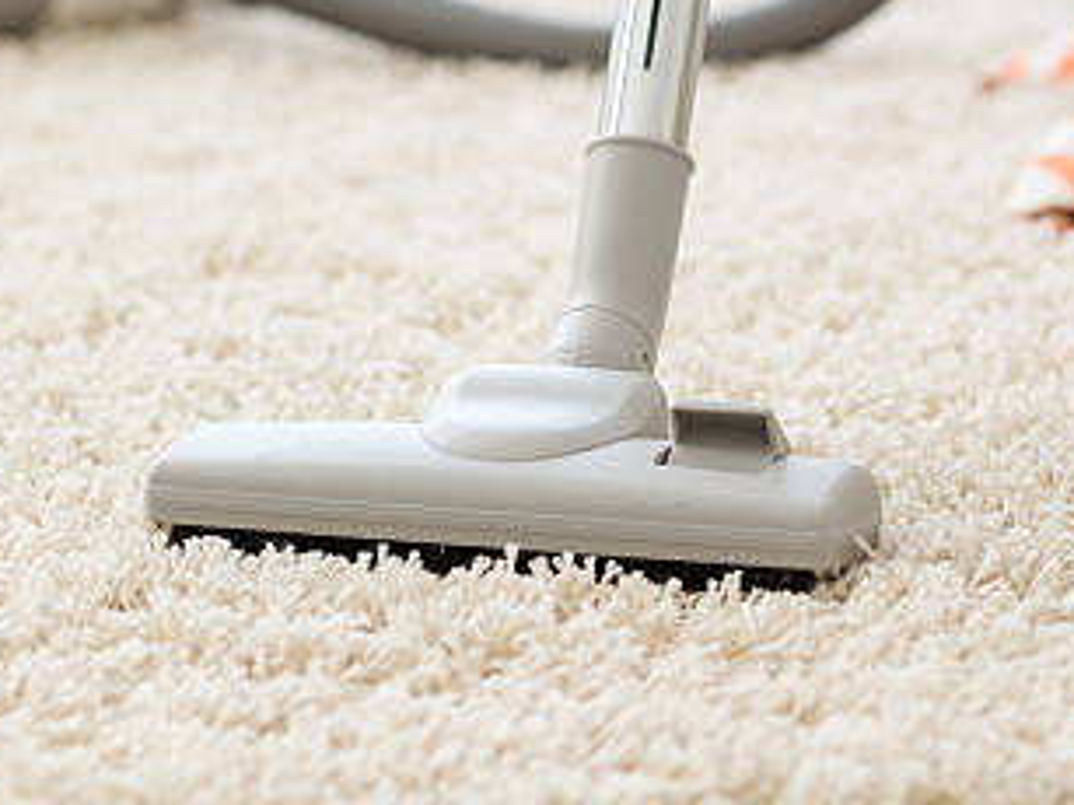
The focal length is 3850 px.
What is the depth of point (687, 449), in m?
1.565
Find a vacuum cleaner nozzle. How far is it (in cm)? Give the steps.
Location: (533, 484)
Edges: (155, 470), (876, 491)
Apparent size = sqrt((876 - 155)^2 + (491 - 470)^2) = 721 px
Actual size ≈ 29.4 cm
Distance from the camera = focal length * actual size / apparent size = 3850 * 29.4 / 721 = 157.0 cm
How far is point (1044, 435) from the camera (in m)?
1.715
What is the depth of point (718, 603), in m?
1.557
